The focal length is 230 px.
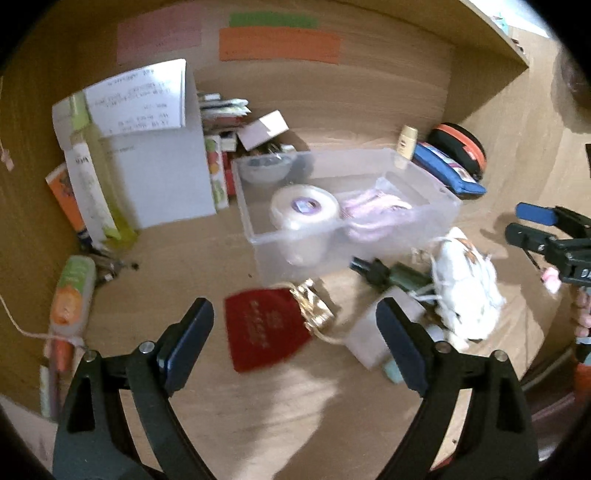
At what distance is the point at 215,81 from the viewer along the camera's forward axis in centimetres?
28.7

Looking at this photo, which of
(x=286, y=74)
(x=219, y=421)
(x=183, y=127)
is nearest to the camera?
(x=219, y=421)

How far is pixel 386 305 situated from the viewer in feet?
0.306

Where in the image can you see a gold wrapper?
(314, 308)

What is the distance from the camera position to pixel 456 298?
0.499 feet

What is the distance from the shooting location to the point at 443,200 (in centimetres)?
25.4

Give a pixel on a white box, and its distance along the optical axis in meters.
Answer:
(163, 177), 0.251 meters

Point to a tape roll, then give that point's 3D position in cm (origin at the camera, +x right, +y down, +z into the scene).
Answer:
(305, 211), at (0.9, -2.7, 21.3)

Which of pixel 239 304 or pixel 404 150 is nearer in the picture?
pixel 239 304

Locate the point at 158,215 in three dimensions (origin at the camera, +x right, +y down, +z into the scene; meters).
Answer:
(-0.197, -0.034, 0.282)

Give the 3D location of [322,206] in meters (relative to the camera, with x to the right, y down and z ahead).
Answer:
(0.026, -0.031, 0.220)

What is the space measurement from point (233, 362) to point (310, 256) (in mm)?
117

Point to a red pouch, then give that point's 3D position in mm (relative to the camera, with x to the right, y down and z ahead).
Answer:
[268,332], at (-23, 77, 175)

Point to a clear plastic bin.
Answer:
(436, 218)

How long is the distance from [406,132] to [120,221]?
545 millimetres

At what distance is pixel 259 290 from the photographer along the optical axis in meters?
0.207

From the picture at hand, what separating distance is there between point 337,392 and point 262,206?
0.259m

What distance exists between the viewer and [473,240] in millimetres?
295

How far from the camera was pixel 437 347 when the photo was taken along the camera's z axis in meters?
0.063

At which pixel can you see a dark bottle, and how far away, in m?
[392,277], 0.197 m

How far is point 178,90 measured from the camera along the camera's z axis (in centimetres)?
15.4

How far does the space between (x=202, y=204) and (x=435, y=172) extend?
440 millimetres

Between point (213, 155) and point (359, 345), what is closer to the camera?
point (359, 345)
